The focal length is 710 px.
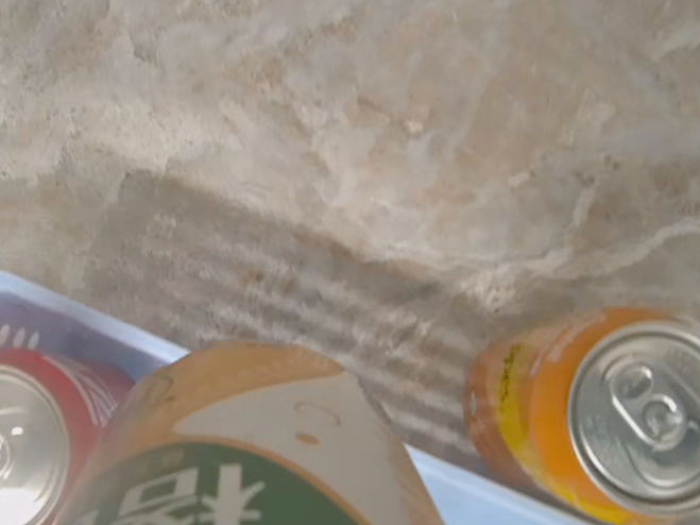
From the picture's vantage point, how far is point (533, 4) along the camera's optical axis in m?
0.38

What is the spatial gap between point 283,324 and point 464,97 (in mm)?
137

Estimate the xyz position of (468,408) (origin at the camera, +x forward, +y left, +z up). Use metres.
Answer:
(0.320, -0.048, -0.059)

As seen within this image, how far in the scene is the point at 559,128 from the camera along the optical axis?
0.37 m

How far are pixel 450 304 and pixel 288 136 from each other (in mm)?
110

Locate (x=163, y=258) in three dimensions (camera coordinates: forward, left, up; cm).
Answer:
(34.4, 9.5, 0.1)

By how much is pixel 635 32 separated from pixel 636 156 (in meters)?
0.06

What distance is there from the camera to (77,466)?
220mm

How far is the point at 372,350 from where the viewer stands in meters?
0.34

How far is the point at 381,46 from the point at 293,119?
0.185 feet

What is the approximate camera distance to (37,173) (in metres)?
0.35

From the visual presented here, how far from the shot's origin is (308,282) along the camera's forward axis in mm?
347

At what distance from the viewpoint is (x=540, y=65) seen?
0.37 metres

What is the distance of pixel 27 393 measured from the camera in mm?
220

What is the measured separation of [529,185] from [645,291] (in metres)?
0.07

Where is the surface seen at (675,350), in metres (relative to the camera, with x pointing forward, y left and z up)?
(0.237, -0.097, -0.025)

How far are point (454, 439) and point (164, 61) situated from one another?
225 mm

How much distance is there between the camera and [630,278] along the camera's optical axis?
0.36 m
